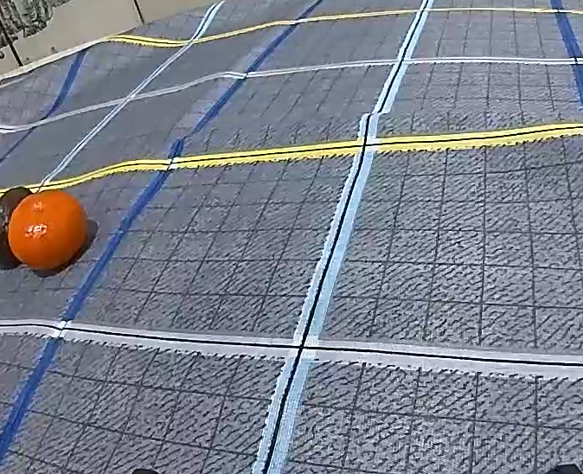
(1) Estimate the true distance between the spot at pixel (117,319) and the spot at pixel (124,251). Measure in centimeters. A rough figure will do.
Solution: About 4 cm
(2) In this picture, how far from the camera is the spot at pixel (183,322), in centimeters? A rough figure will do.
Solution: About 18 cm
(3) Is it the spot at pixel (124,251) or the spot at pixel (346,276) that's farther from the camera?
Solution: The spot at pixel (124,251)
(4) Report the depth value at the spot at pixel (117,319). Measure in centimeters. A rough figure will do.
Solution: About 19 cm
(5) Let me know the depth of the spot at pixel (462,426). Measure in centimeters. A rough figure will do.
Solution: About 12 cm
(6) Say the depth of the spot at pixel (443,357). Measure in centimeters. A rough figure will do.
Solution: About 14 cm
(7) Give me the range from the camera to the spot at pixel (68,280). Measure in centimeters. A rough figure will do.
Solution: About 22 cm
